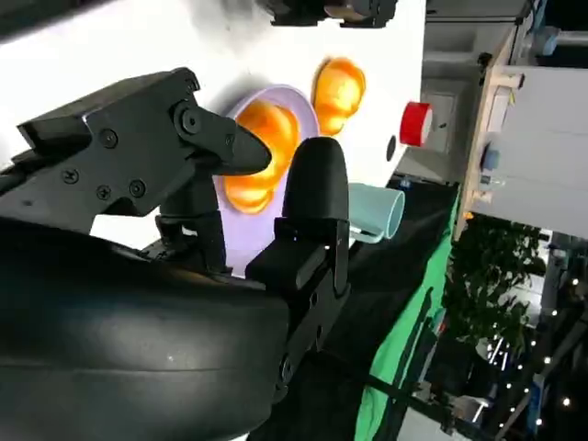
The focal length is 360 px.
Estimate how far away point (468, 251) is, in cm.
389.6
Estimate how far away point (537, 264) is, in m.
3.892
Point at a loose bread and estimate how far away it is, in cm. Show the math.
Position in the image: (338, 87)
Edge pixels: (313, 95), (362, 98)
Span in pixels = √((362 - 313)² + (98 - 95)²) = 49 px
True span ≈ 6.3 cm
Distance = focal length · true span / span in pixels = 360 · 6.3 / 49 = 46.3 cm
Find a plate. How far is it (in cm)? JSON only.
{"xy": [248, 243], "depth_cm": 38.4}
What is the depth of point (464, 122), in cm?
204.3
